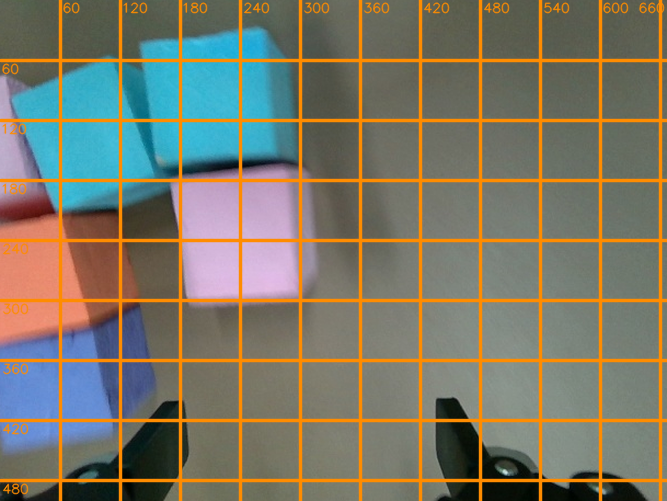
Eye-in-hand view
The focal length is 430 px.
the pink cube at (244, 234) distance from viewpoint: 8.2 inches
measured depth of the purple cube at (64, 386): 9.2 inches
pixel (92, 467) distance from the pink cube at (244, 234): 4.8 inches
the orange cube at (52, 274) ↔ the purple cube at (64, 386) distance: 2.5 inches
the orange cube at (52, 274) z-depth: 8.8 inches
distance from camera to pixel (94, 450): 12.0 inches
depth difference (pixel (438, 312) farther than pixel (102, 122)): 2.2 inches
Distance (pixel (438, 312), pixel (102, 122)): 8.4 inches
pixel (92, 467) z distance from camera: 4.1 inches
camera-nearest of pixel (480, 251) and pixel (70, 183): pixel (70, 183)
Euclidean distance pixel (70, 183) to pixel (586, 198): 11.2 inches
